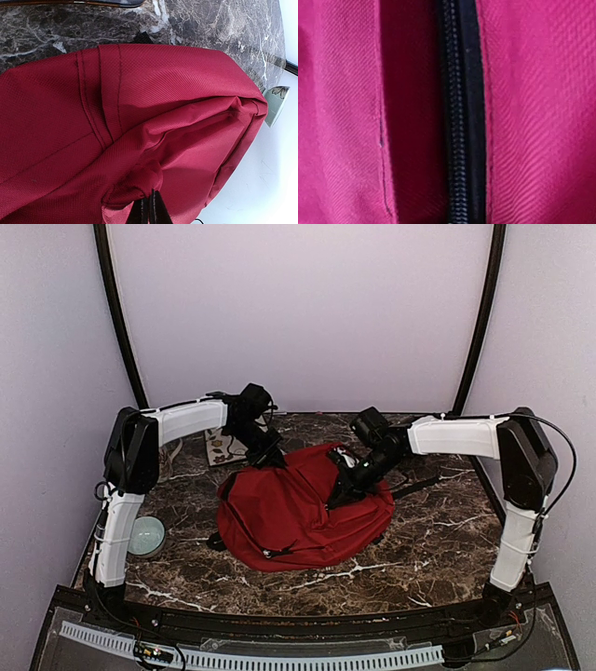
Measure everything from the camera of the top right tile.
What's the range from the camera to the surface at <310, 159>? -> The depth is 0.200 m.
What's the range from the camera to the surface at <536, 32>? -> The depth is 0.085 m.
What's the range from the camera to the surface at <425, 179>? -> The depth is 0.114 m.
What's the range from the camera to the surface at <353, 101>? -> The depth is 0.138 m.
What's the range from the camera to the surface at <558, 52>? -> The depth is 0.082 m.
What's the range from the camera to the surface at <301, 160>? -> The depth is 0.203 m.
